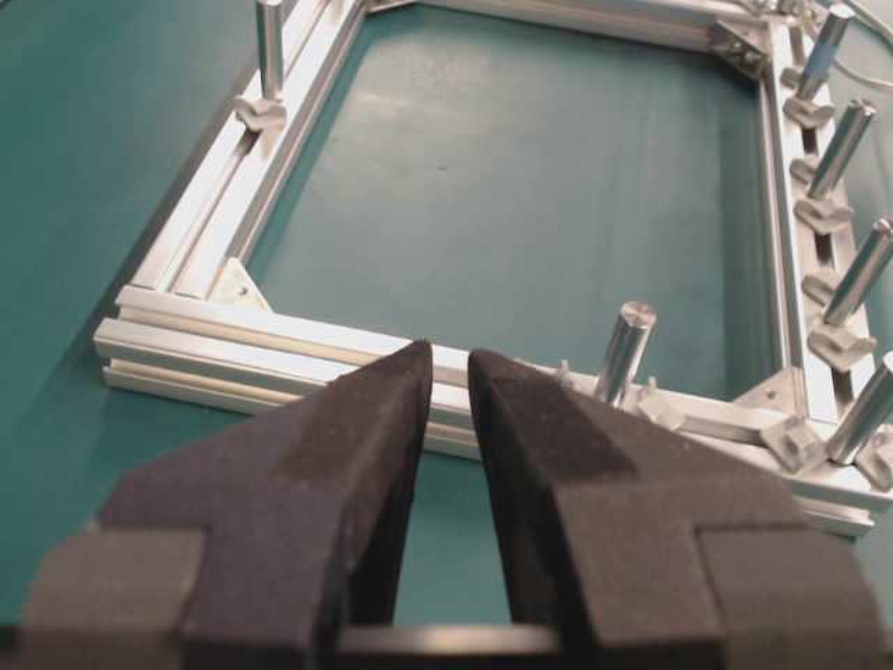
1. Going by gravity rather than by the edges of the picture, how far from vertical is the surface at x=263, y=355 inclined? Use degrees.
76 deg
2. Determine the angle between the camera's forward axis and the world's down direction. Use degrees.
41 deg
